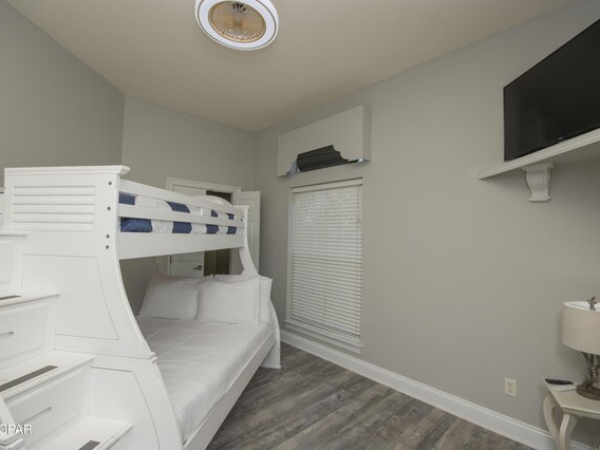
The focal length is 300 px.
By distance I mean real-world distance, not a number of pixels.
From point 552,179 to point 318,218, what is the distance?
2.07 metres

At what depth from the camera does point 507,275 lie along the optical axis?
2.05 metres

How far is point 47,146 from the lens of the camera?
2.20 metres

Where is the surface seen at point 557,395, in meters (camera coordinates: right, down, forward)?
(1.34, 0.89, 1.58)

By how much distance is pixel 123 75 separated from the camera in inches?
107

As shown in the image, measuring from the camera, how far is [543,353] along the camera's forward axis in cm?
189

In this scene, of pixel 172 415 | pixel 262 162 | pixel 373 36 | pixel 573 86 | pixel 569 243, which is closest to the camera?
pixel 172 415

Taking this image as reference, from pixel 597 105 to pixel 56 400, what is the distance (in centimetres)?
266

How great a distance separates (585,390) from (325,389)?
5.55ft

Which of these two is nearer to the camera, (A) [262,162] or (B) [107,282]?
(B) [107,282]

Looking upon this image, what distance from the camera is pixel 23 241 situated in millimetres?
1307

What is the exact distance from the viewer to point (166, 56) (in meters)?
2.40

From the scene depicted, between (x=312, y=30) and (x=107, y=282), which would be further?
(x=312, y=30)

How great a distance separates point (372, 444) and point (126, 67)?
11.4 feet

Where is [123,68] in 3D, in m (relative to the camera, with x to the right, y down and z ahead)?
(-1.57, -1.39, 2.58)

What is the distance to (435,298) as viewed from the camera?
2390 millimetres

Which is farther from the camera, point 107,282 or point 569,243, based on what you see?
point 569,243

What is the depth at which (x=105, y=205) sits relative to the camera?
1.24 m

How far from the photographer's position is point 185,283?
2.76m

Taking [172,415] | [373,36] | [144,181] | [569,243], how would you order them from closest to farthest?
[172,415]
[569,243]
[373,36]
[144,181]

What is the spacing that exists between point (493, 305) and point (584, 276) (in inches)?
20.6

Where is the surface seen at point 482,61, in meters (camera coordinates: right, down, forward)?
(1.32, -1.19, 2.18)

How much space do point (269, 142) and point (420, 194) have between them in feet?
7.32
